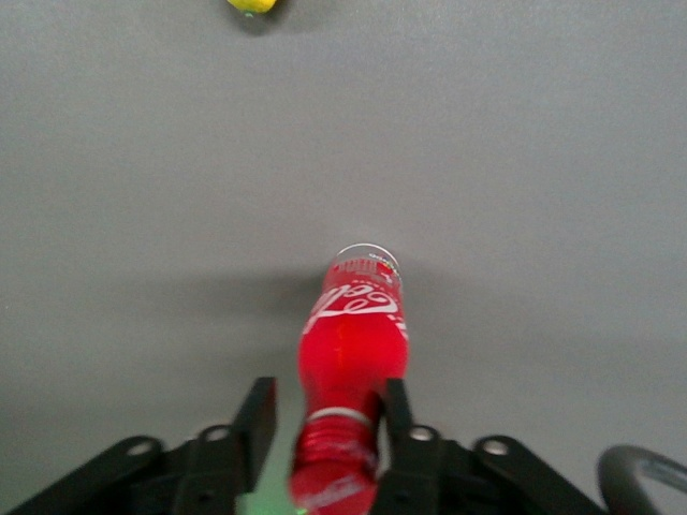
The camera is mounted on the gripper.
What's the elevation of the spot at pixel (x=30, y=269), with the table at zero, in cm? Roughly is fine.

approx. 0 cm

